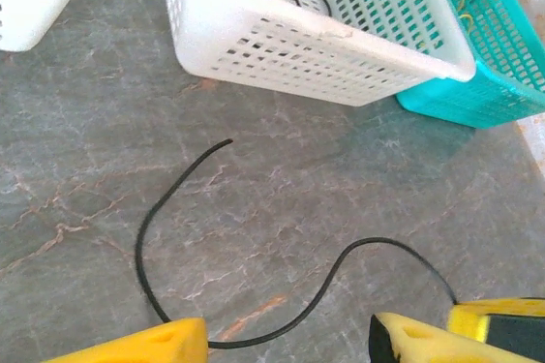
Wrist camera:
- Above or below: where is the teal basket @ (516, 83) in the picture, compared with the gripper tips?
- Above.
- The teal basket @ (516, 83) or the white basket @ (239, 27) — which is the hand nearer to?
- The white basket.
